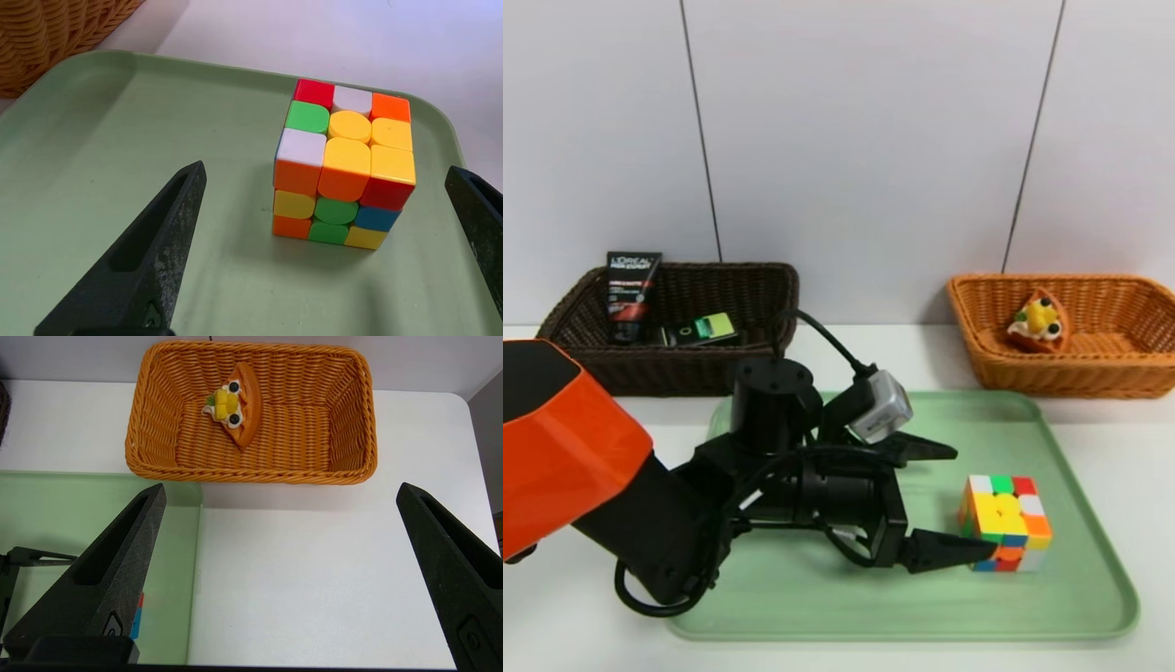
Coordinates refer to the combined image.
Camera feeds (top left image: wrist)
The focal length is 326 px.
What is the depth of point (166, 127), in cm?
20.6
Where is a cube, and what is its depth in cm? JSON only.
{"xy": [342, 164], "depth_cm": 12.6}
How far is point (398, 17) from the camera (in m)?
0.348
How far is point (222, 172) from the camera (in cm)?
18.8
